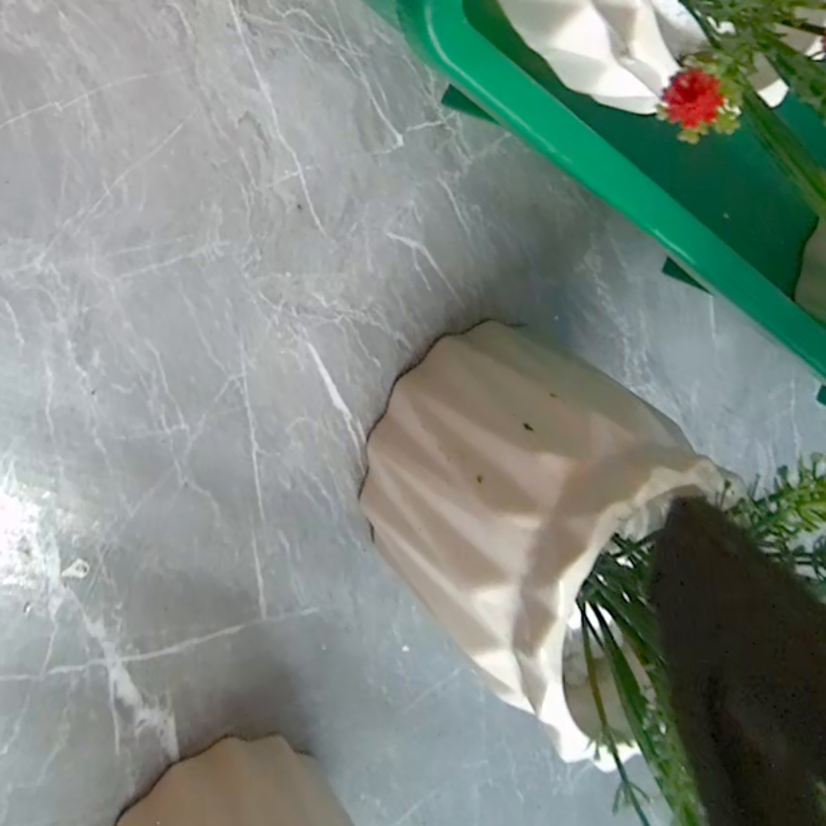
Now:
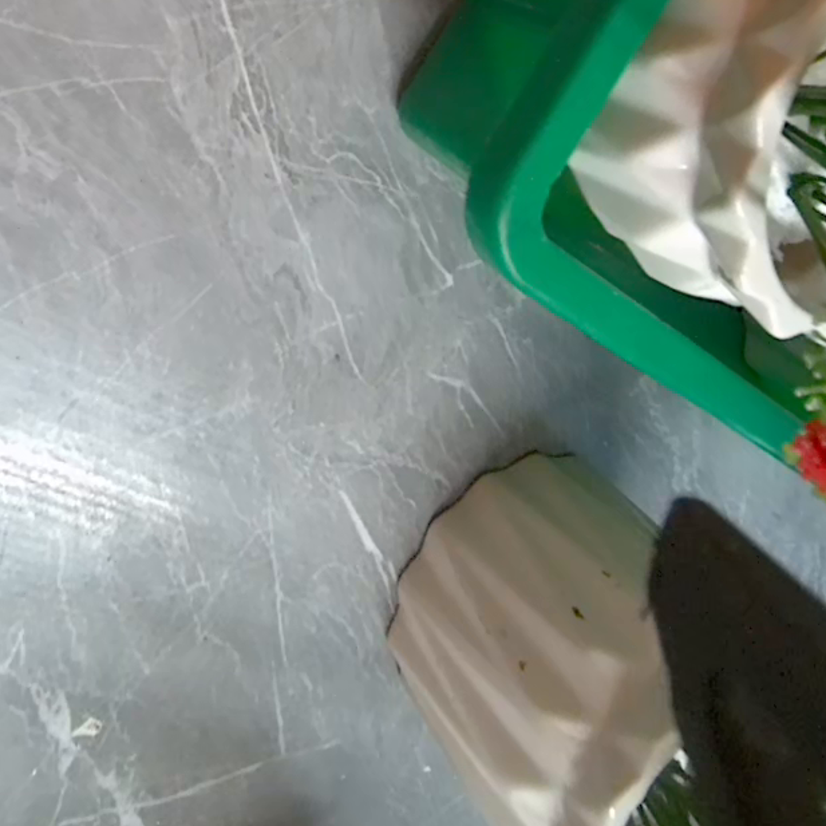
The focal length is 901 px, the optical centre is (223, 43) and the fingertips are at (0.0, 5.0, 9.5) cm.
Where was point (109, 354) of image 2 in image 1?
[89, 185]
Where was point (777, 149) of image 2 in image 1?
out of view
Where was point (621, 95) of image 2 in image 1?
out of view
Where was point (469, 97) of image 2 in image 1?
out of view
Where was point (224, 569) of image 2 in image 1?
[201, 413]
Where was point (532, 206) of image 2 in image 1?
out of view
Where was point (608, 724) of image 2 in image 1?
[558, 512]
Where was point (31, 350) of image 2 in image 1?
[19, 175]
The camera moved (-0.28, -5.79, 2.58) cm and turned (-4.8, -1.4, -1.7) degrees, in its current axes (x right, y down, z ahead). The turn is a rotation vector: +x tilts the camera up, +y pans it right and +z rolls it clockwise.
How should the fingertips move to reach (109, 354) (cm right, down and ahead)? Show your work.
Same point in image 1: (89, 185)
Lens distortion: small
Without the rotation = (89, 185) rotated by (4.8, 1.4, 1.7) degrees = (110, 104)
Disparity in y = 104 - 354 = -250 px
Pixels from centre = 104 - 43 = 61 px
Depth = (focal length * move down - pixels from centre * move ahead) / disparity = (901 * (-5.79) - 61 * 2.58) / (-250) = (-5216.79 - 157.38) / (-250) = -5374.17 / (-250) = 21.5 cm
Right of the camera ~ -2.7 cm
Down from the camera ~ 6.9 cm
Offset = (right, down, depth) - fingertips = (-2.7, 6.9, 21.5) - (0.0, 5.0, 9.5) = (-2.7, 1.9, 12.0) cm
Would closing now pinch that exact spot? no
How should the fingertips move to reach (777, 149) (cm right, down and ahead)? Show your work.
Same point in image 1: out of view, so can't triangulate
Depth by eye ~ 17.1 cm
Right of the camera = (x - centre x) * depth / focal length = (777 - 223) * 17.1 / 901 = 10.5 cm
Down from the camera = (y - centre y) * depth / focal length = (149 - 43) * 17.1 / 901 = 2.0 cm
Offset = (right, down, depth) - fingertips = (10.5, 2.0, 17.1) - (0.0, 5.0, 9.5) = (10.5, -3.0, 7.6) cm
Would closing now pinch that exact spot? no
